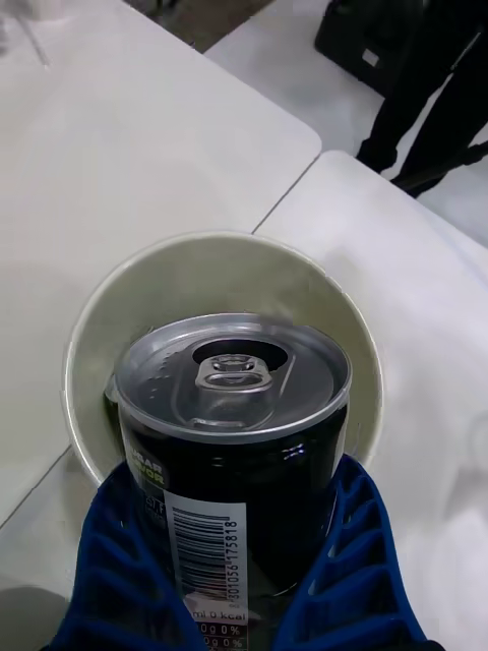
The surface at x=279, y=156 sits 25.0in from the camera.
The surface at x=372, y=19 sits 72.8in from the camera.
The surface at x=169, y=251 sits 11.1in from the camera.
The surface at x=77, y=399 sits 9.4in from the camera.
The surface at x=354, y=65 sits 79.8in from the camera.
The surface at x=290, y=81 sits 77.3in from the camera.
